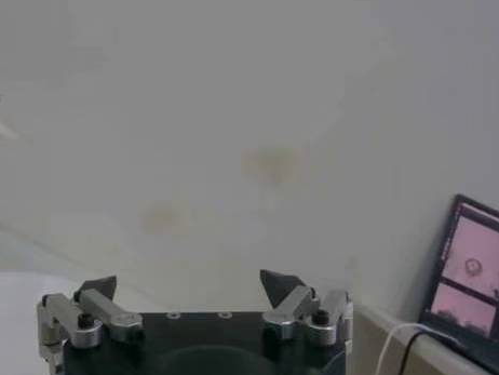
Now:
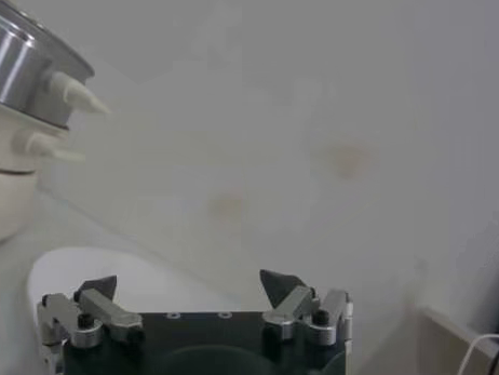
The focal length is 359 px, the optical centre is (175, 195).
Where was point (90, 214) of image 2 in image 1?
[27, 237]
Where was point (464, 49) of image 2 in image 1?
[369, 60]
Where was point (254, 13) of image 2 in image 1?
[175, 33]
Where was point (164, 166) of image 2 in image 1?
[99, 185]
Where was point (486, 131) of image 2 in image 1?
[395, 134]
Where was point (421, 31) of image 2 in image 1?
[330, 45]
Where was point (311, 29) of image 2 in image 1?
[229, 46]
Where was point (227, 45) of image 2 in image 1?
[151, 65]
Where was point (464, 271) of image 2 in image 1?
[389, 265]
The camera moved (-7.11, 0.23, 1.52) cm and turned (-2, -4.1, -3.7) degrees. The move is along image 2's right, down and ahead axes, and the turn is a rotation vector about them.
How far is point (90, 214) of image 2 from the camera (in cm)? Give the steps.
Same point in image 1: (27, 237)
Lens distortion: small
With the camera's turn undone = (27, 237) rotated by (2, 4.1, 3.7) degrees = (55, 215)
Shift in x = 55 - 90 = -35 px
Pixels from centre = 55 - 175 = -120 px
Depth = (focal length * move right - pixels from centre * move ahead) / shift = (359 * (-7.11) - (-120) * 1.52) / (-35) = (-2552.49 - (-182.4)) / (-35) = -2370.09 / (-35) = 67.7 cm
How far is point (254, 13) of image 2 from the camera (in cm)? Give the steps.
Same point in image 1: (175, 33)
Lens distortion: small
With the camera's turn undone = (175, 33) rotated by (2, 4.1, 3.7) degrees = (212, 18)
Shift in x = 212 - 254 = -42 px
Pixels from centre = 212 - 175 = 37 px
Depth = (focal length * move right - pixels from centre * move ahead) / shift = (359 * (-7.11) - 37 * 1.52) / (-42) = (-2552.49 - 56.24) / (-42) = -2608.73 / (-42) = 62.1 cm
